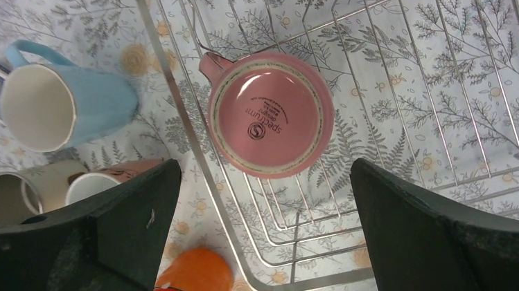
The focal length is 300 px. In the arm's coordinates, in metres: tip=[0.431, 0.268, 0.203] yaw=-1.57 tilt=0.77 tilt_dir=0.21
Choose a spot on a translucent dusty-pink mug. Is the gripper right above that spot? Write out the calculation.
Translucent dusty-pink mug: pixel (269, 115)
Going straight down, the gripper lands at: (282, 146)
Error right in the image ≈ -0.008 m
Error up in the image ≈ 0.021 m
Image right, in the arm's axes = (cos(yaw), sin(yaw)) = (cos(-1.57), sin(-1.57)) = (0.001, -1.000)
Image up, in the arm's axes = (-sin(yaw), cos(yaw)) = (1.000, 0.001)
Move = error right * image right + error up * image up = -0.008 * (0.001, -1.000) + 0.021 * (1.000, 0.001) = (0.021, 0.008) m
Goal = tip + move = (0.431, 0.268) + (0.021, 0.008) = (0.452, 0.276) m
Distance to move = sqrt(0.021^2 + 0.008^2) = 0.022 m
Lined up (within 0.02 m)? 0.022 >= 0.02, so no
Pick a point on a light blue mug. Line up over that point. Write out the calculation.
Light blue mug: pixel (53, 105)
Going straight down, the gripper lands at: (282, 146)
Error right in the image ≈ -0.257 m
Error up in the image ≈ 0.024 m
Image right, in the arm's axes = (cos(yaw), sin(yaw)) = (cos(-1.57), sin(-1.57)) = (0.001, -1.000)
Image up, in the arm's axes = (-sin(yaw), cos(yaw)) = (1.000, 0.001)
Move = error right * image right + error up * image up = -0.257 * (0.001, -1.000) + 0.024 * (1.000, 0.001) = (0.024, 0.257) m
Goal = tip + move = (0.431, 0.268) + (0.024, 0.257) = (0.455, 0.525) m
Distance to move = sqrt(0.024^2 + 0.257^2) = 0.258 m
Lined up before moving (within 0.02 m)? 0.258 >= 0.02, so no
